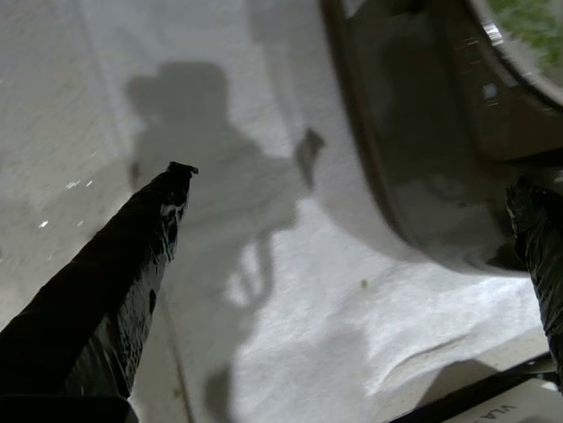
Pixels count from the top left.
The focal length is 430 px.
How far away does point (413, 389) sit from the point where this was shot?
A) 15.3 cm B) 40.7 cm C) 25.0 cm D) 9.4 cm
Answer:
B)
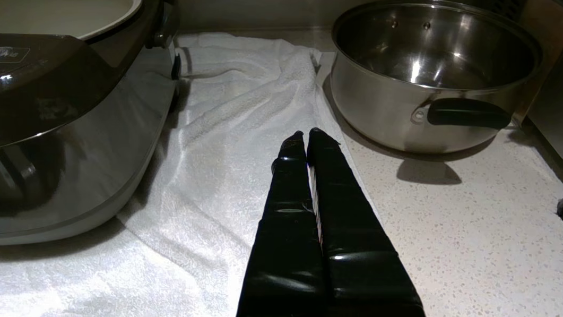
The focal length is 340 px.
How far away does point (292, 45) sit from the point where this was shot?
A) 122.9 cm B) 58.7 cm C) 13.4 cm D) 28.1 cm
Answer:
B)
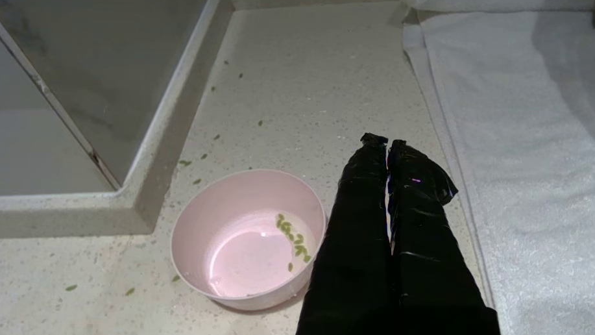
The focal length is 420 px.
How far away does point (582, 32) sit from the point where this was shot?
A) 97.8 cm B) 48.2 cm C) 198.4 cm
Answer:
B)
